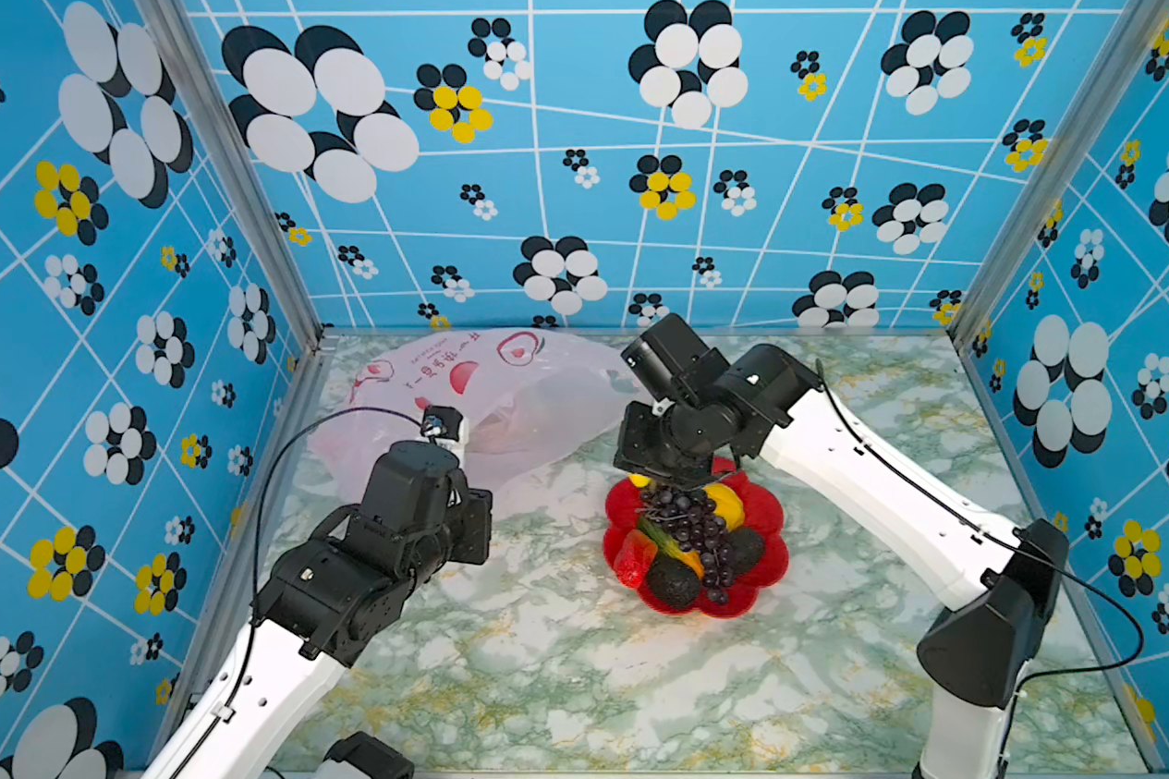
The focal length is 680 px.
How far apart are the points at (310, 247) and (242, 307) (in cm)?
14.9
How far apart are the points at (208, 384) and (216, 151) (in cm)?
32.9
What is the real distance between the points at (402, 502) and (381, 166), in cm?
69.1
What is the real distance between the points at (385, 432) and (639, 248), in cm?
52.1
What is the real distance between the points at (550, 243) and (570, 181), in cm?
12.3
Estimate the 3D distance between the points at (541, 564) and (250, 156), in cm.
73.0
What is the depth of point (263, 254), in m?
1.10
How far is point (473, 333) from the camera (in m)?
0.98
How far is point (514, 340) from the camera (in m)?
0.98
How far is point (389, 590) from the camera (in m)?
0.50
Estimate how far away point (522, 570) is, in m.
0.95
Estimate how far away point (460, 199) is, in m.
1.07
